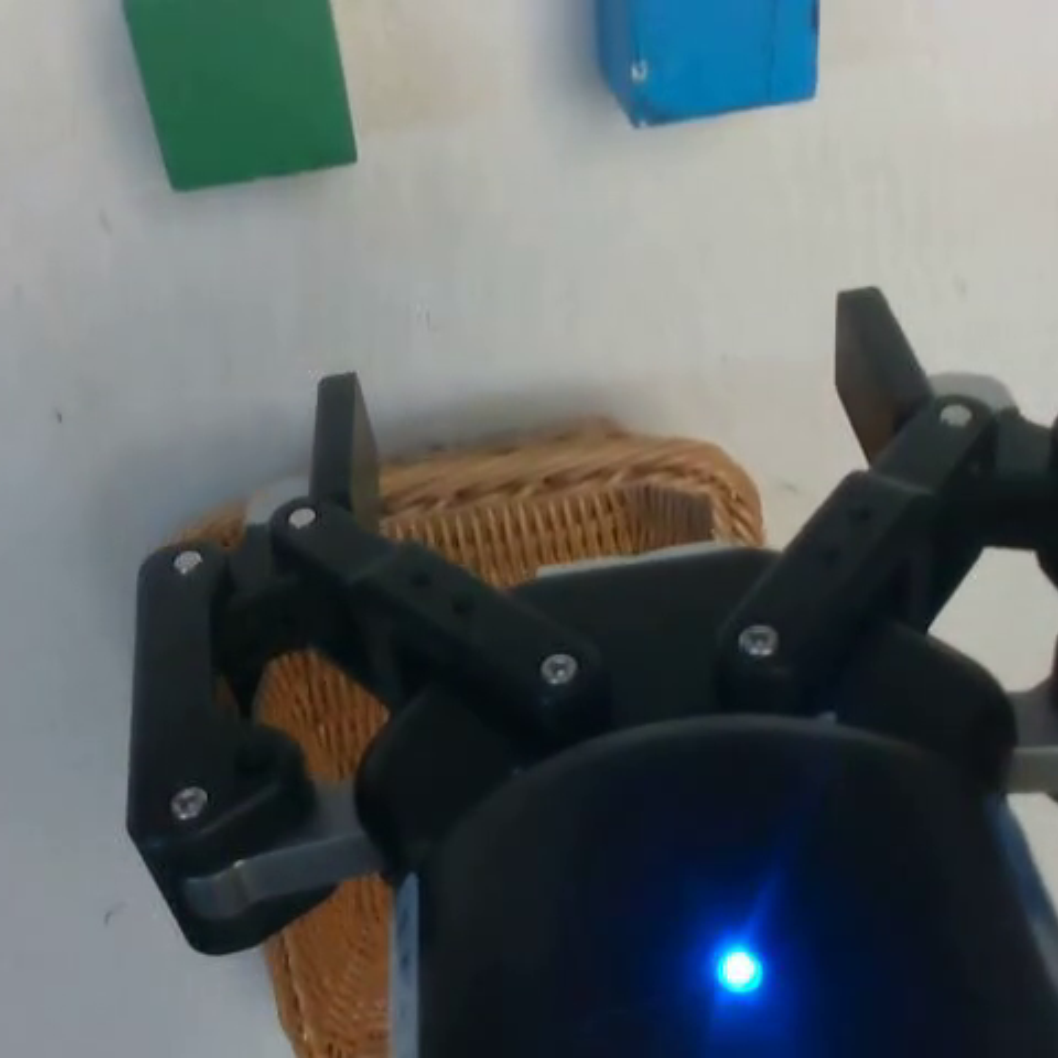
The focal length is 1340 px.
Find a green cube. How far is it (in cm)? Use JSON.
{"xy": [243, 76], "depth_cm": 33.8}
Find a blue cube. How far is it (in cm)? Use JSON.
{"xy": [679, 60], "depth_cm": 34.5}
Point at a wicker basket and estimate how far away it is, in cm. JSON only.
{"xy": [684, 494], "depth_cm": 42.4}
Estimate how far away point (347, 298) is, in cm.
42.9
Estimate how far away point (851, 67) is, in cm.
40.2
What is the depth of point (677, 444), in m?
0.398
